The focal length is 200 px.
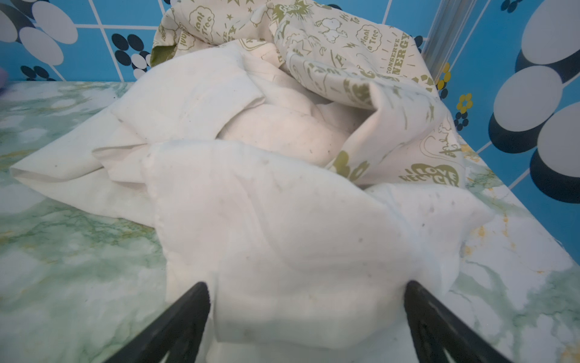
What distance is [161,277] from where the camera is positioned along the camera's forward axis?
0.518 feet

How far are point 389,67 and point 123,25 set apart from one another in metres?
0.444

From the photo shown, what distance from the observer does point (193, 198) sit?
92mm

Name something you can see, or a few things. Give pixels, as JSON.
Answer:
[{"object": "cream-white cloth", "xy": [282, 219]}]

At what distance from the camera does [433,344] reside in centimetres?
6.7

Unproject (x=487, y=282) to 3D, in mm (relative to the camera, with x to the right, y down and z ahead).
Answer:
(149, 83, 166)

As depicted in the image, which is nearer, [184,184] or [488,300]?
[184,184]

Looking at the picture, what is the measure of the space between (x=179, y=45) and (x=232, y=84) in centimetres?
19.4

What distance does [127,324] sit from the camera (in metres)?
0.139

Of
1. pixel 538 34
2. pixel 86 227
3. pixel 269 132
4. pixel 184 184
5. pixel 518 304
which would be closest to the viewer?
pixel 184 184

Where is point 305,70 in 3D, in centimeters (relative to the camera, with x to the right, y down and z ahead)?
(0.1, -6.4, 13.1)

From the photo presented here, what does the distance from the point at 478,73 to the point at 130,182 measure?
505 mm

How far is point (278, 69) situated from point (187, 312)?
211 millimetres

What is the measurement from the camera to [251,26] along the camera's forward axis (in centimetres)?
25.6

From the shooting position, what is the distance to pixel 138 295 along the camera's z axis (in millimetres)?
150

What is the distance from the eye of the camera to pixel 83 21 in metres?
0.337

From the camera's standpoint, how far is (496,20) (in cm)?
30.5

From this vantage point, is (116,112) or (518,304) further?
(116,112)
